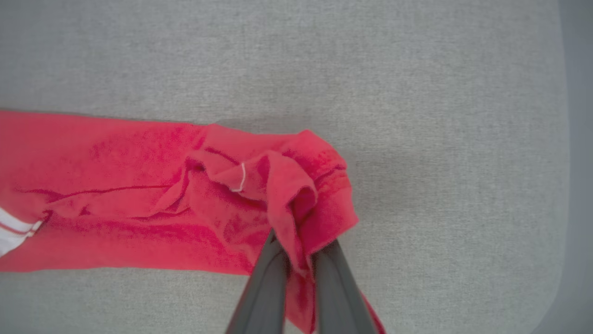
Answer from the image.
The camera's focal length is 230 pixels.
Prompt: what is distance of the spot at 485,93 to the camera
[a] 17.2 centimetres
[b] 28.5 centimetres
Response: [a]

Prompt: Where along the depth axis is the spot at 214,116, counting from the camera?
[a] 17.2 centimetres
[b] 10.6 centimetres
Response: [a]

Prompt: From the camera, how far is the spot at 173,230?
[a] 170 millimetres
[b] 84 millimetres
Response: [a]

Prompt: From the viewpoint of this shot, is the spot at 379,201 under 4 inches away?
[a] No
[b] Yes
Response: [a]

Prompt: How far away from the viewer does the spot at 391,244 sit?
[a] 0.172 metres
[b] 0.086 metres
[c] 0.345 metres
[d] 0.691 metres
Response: [a]

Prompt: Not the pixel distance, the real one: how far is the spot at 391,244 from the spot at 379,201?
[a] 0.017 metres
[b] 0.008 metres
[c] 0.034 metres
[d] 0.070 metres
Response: [c]

